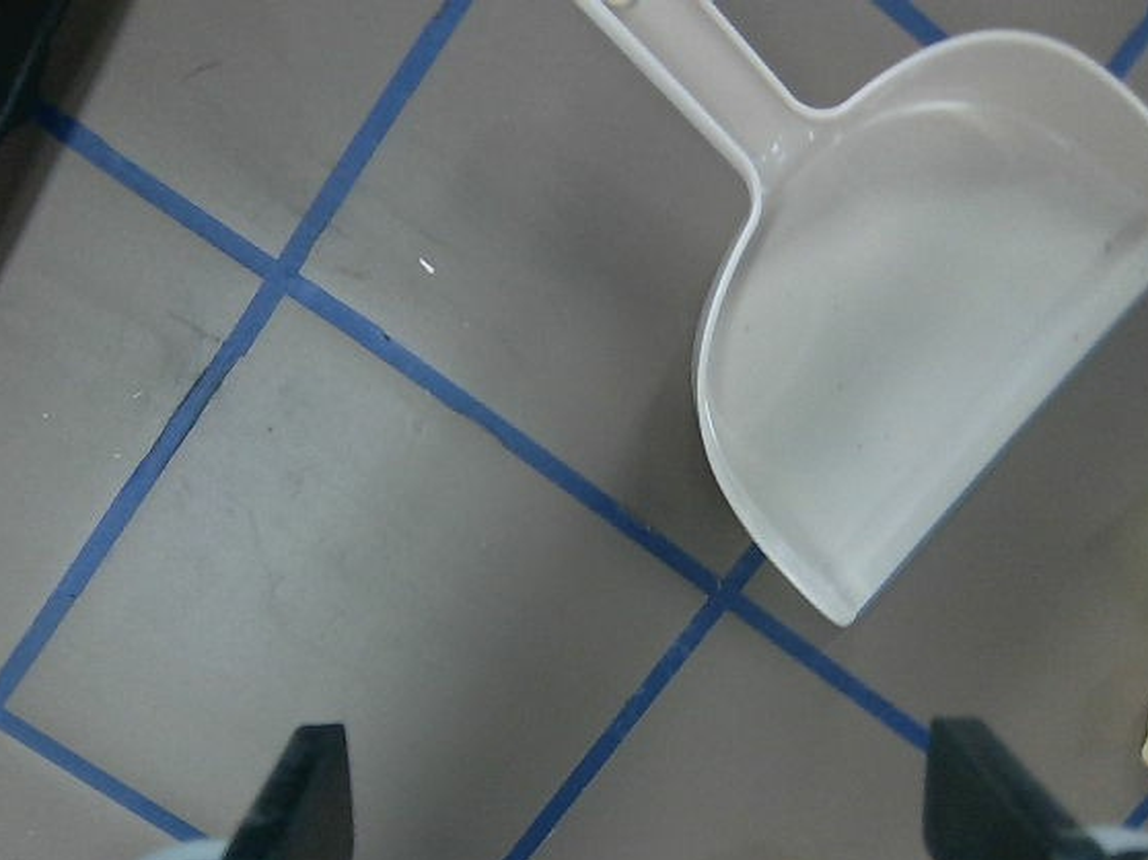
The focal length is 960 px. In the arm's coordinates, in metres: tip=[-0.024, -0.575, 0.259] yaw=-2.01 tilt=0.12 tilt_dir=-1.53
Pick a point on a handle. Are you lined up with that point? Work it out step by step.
Handle: at (682, 42)
Where the gripper would land: (543, 485)
Offset right in the image: about 0.060 m
Offset up in the image: about 0.185 m
Image right, in the arm's axes = (cos(yaw), sin(yaw)) = (cos(-2.01), sin(-2.01)) = (-0.425, -0.905)
Image up, in the arm's axes = (-sin(yaw), cos(yaw)) = (0.905, -0.425)
Move = offset right * image right + offset up * image up = 0.060 * (-0.425, -0.905) + 0.185 * (0.905, -0.425) = (0.142, -0.133) m
Goal = tip + move = (-0.024, -0.575) + (0.142, -0.133) = (0.118, -0.708) m
Length of the move = sqrt(0.142^2 + (-0.133)^2) = 0.195 m
Lined up (within 0.02 m)? 0.195 >= 0.02, so no
